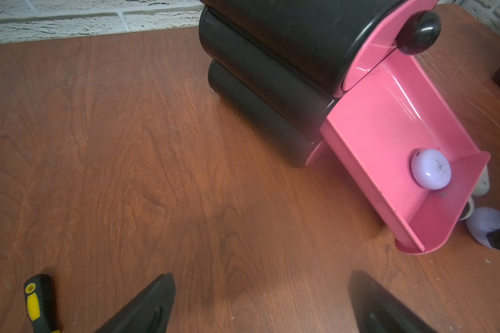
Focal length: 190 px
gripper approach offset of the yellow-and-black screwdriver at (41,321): 33 millimetres
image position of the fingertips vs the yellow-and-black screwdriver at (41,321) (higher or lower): higher
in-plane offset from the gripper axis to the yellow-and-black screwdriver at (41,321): 205 millimetres left / 106 millimetres down
